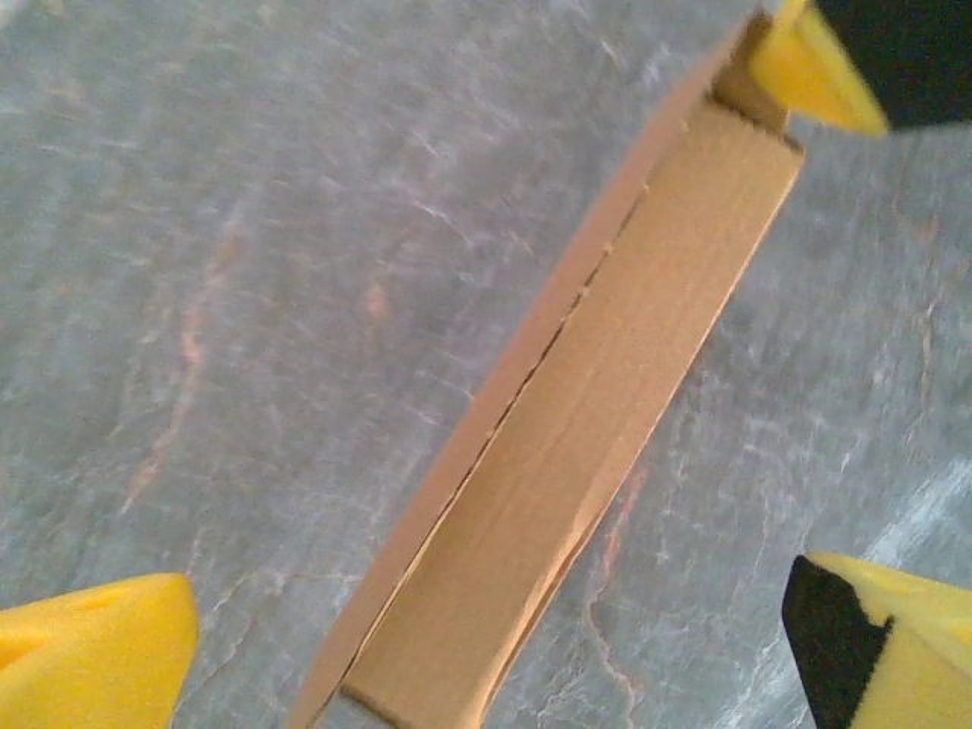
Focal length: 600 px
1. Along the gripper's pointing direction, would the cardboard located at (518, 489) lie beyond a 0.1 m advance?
No.
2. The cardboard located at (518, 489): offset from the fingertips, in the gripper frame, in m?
right 0.009 / down 0.030 / forward 0.063
